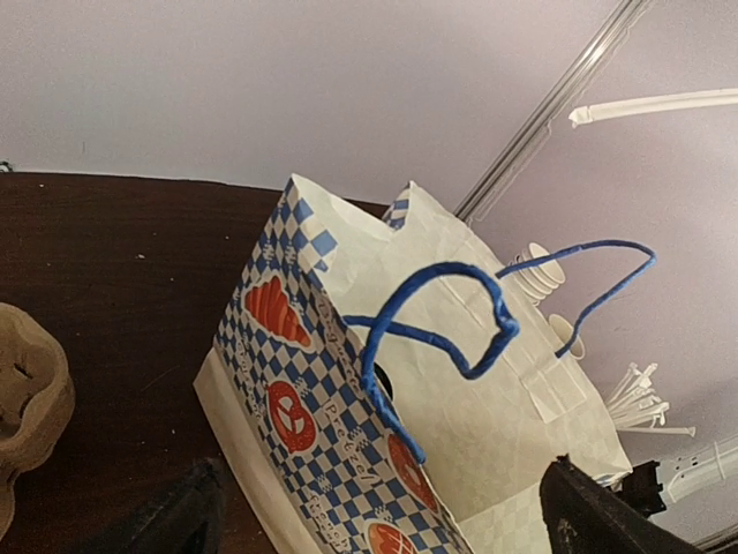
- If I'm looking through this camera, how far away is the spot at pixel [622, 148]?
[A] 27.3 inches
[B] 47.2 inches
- A
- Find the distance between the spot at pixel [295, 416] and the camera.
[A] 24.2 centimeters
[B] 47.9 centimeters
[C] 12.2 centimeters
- A
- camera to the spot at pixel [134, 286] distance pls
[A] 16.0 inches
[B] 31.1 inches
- A
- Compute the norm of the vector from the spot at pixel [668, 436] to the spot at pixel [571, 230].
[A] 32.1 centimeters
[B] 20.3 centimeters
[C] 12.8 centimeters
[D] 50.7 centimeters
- D
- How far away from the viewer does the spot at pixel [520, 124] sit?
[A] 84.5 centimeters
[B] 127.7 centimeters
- A
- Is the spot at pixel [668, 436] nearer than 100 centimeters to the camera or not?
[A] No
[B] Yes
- B
